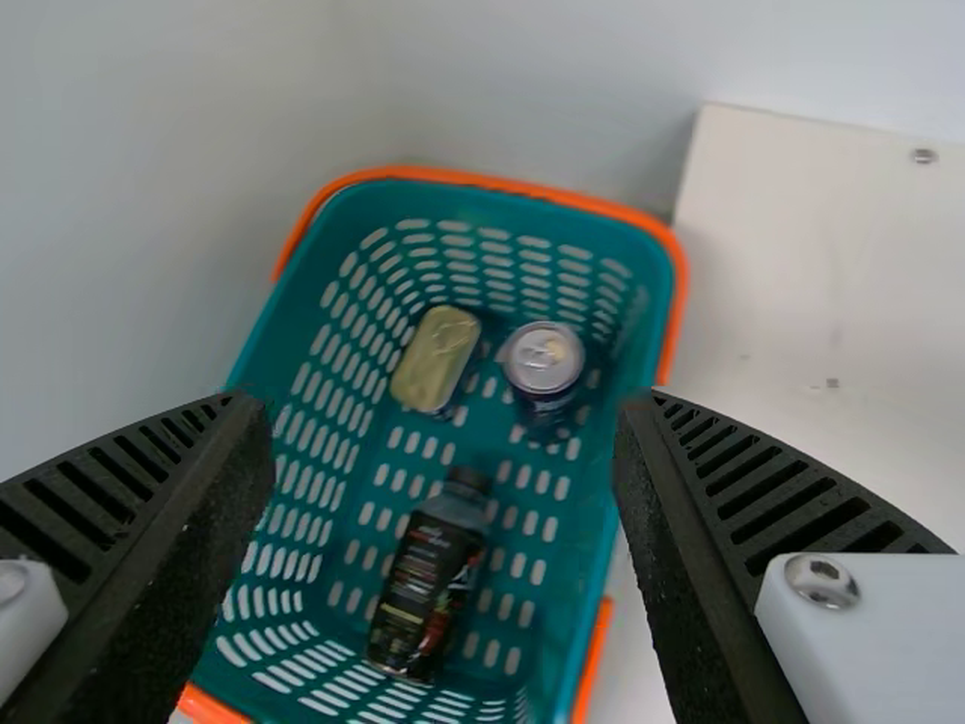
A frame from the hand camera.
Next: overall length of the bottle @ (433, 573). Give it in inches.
I'd guess 6.3 inches.
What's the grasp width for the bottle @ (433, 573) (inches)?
2.4 inches
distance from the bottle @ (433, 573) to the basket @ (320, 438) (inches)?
I get 5.5 inches.
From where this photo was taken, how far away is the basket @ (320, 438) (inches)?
I'd say 18.8 inches.
